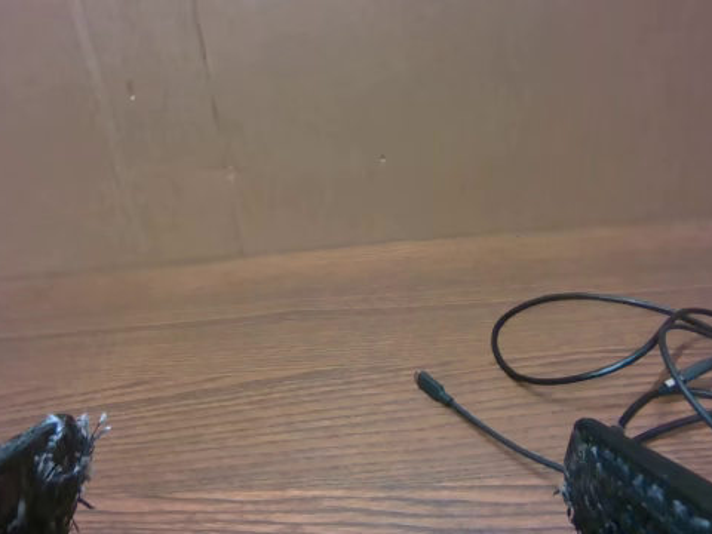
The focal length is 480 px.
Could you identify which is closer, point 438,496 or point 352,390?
point 438,496

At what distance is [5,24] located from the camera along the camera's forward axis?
0.53m

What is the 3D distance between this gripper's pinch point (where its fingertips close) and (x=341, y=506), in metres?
0.22

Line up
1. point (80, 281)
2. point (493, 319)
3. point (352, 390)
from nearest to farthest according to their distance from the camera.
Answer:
point (352, 390), point (493, 319), point (80, 281)

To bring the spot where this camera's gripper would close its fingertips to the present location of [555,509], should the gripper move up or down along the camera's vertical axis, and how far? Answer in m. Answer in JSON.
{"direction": "down", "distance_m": 0.103}

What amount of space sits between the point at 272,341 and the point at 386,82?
322 millimetres

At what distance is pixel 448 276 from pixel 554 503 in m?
0.29

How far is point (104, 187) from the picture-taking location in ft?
2.02

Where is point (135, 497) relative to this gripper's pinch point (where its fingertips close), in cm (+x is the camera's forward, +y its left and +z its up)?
(21.2, 14.0, -11.7)

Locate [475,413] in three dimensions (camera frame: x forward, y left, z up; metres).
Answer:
(0.349, -0.085, -0.105)

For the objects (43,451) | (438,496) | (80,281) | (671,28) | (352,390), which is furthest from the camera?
(80,281)

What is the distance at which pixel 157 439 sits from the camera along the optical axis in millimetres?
353

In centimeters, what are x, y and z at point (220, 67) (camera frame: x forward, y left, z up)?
(55.0, 15.8, 23.2)

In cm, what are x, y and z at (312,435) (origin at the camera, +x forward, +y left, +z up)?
(34.3, 3.2, -12.0)

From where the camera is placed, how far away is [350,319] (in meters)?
0.48

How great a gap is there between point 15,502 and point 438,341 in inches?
15.06

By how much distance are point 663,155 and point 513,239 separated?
198 mm

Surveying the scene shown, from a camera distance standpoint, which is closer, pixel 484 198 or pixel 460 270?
pixel 460 270

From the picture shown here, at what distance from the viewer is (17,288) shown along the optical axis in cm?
63.5

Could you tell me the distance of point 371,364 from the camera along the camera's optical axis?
0.41 m

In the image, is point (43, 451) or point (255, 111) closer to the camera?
point (43, 451)

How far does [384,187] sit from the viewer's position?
60.9cm

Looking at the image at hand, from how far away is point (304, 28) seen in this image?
1.745 ft

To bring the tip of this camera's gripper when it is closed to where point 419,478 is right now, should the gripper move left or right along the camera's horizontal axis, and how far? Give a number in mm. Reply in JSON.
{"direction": "right", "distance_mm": 44}

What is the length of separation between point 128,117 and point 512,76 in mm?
459

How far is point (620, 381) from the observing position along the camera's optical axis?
363mm

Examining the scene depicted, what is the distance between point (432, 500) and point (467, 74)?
0.45 m
